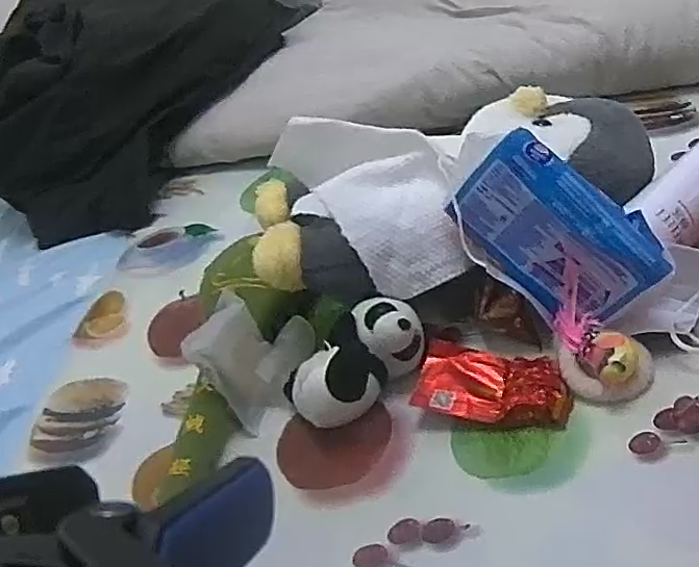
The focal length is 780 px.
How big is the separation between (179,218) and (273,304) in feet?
0.942

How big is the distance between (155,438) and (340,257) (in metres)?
0.208

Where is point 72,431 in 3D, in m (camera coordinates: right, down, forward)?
(-0.244, 0.124, 0.632)

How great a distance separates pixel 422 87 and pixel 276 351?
368 millimetres

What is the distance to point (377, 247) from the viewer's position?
551 millimetres

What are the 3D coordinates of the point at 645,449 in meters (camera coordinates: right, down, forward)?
(0.177, 0.103, 0.439)

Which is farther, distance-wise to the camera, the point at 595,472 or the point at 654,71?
the point at 654,71

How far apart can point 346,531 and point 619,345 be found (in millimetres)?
209

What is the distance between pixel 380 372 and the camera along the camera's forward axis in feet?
1.714

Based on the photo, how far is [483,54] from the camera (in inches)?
31.81

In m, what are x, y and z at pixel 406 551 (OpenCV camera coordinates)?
(0.029, 0.158, 0.439)

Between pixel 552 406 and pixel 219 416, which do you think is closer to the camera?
pixel 552 406

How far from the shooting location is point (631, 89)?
78.4 centimetres

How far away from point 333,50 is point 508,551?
0.748m

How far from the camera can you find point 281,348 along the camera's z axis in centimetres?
59.7

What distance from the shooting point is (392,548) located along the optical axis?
44.4cm

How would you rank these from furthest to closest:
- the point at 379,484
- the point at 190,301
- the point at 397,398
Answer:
the point at 190,301 > the point at 397,398 > the point at 379,484

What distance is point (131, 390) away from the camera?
653 mm

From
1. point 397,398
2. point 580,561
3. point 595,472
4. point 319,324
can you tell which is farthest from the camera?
point 319,324

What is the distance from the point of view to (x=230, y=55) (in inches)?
39.51

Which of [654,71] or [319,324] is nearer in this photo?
[319,324]

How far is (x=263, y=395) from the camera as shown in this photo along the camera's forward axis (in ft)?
1.900
